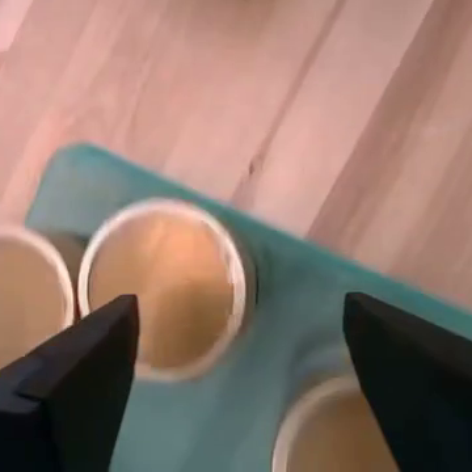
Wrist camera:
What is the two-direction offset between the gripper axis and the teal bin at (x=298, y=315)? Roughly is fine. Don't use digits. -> right: five centimetres, then down: six centimetres
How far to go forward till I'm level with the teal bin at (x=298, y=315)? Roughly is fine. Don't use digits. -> eleven centimetres
